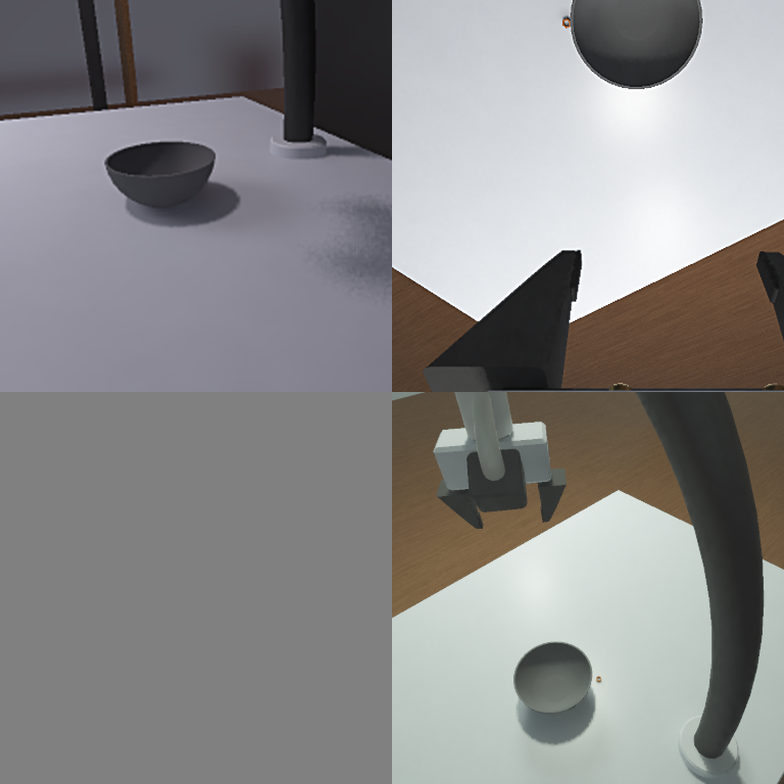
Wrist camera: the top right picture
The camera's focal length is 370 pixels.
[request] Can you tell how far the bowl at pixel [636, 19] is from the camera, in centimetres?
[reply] That's 40.7 cm.
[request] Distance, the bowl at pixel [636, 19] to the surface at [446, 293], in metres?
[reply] About 0.603 m.
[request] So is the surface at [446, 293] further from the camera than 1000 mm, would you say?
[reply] nope
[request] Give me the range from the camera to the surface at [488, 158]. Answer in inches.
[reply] Looks like 21.8 in.
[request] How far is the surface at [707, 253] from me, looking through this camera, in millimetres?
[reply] The depth is 620 mm.
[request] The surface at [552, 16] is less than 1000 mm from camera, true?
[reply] yep
